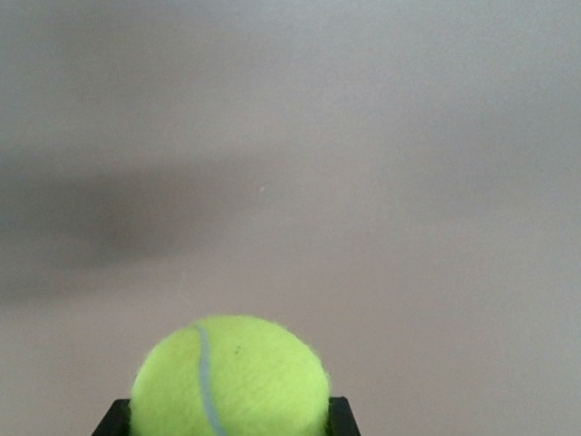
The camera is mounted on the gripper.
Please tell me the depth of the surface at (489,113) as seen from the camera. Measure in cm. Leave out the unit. 34.3
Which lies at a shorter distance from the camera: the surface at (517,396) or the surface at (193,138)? surface at (193,138)
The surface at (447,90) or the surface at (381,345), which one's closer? surface at (447,90)
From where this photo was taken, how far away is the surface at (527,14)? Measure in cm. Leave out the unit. 31.6
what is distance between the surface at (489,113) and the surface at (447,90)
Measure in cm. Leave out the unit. 3.7
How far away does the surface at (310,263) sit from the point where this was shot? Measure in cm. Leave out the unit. 37.9
